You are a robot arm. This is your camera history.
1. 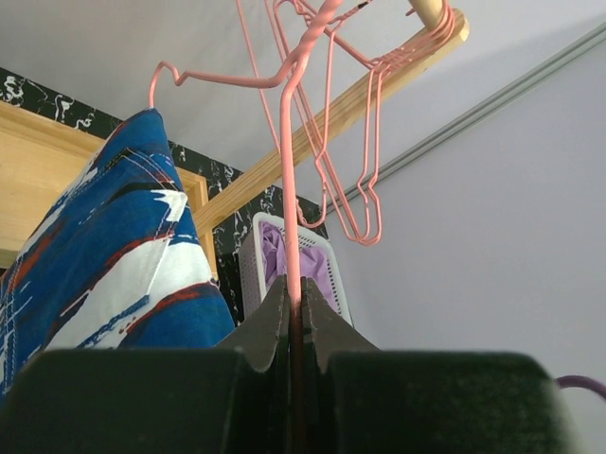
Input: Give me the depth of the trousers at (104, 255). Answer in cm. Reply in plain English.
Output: Maybe 20.3 centimeters.
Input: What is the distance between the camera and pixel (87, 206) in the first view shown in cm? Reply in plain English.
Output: Approximately 23.5 centimeters.
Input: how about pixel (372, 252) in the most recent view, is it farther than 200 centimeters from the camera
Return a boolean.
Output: false
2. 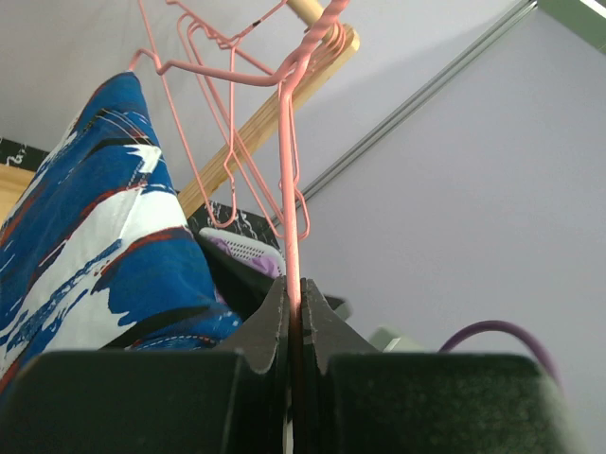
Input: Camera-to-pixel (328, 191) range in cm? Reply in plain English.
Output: I'd estimate 117.0 centimeters.
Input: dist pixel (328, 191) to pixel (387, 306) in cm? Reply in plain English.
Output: Close to 40.5 centimeters.
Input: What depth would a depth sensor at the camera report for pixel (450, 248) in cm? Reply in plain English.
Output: Estimated at 91.8 centimeters.
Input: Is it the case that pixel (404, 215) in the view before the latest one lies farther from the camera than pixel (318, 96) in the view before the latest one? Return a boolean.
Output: true
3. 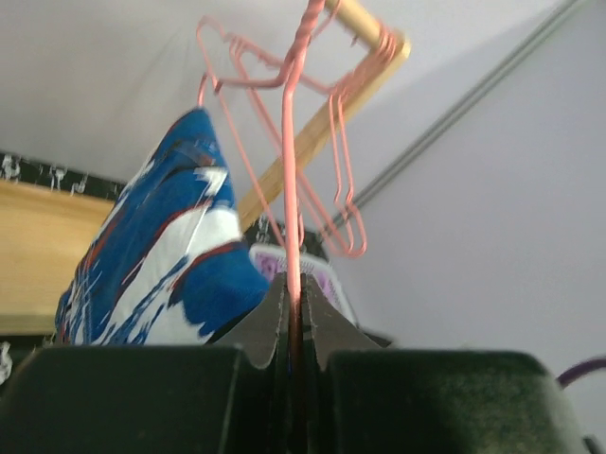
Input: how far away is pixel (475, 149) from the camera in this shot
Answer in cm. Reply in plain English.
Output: 95.3 centimeters, roughly.
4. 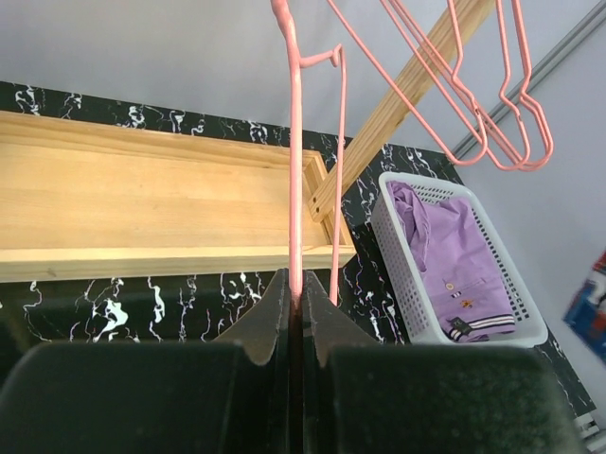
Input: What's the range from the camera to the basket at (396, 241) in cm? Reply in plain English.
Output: Looks like 63.8 centimeters.
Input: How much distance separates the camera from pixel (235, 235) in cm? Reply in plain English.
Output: It's 60.2 centimeters away.
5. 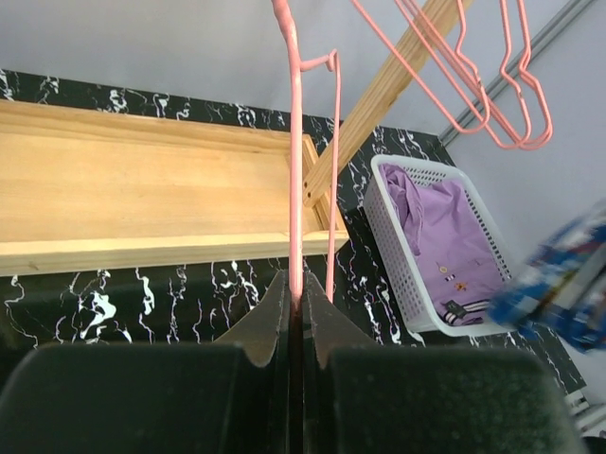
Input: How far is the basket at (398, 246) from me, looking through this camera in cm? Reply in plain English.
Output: Depth: 60.7 centimeters.
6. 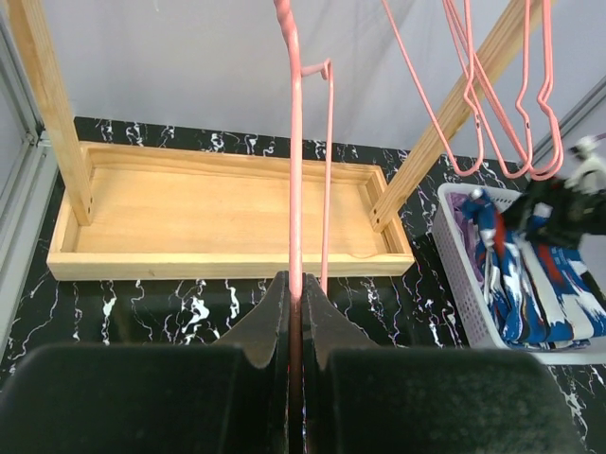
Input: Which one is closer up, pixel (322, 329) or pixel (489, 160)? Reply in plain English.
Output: Pixel (322, 329), it seems.
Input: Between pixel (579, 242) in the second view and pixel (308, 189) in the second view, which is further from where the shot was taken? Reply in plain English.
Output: I'd go with pixel (308, 189) in the second view.
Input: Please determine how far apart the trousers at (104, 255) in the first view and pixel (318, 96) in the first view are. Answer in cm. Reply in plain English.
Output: Around 69.8 centimeters, point to point.
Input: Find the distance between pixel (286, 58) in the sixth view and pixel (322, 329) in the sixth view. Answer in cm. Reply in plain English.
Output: Roughly 68.8 centimeters in a straight line.
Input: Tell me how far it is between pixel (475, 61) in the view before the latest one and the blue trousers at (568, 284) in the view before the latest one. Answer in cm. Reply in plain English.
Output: My estimate is 59.9 centimeters.
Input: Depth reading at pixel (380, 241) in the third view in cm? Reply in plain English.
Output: Its depth is about 110.2 centimeters.
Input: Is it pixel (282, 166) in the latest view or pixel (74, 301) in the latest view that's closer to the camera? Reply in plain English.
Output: Going with pixel (74, 301) in the latest view.
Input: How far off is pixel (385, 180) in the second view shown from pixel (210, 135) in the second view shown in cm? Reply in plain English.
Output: I'd say 49.8 centimeters.
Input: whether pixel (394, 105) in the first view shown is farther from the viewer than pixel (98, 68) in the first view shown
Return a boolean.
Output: true
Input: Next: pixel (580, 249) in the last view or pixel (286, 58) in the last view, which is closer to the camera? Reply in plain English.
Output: Looks like pixel (286, 58) in the last view.
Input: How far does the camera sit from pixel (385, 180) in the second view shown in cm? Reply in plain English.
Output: Roughly 105.8 centimeters.
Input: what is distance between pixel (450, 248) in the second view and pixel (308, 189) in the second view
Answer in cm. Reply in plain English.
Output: They're about 48.5 centimeters apart.
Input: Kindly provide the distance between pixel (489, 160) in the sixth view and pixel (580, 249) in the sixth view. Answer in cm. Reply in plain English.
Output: Around 31.5 centimeters.
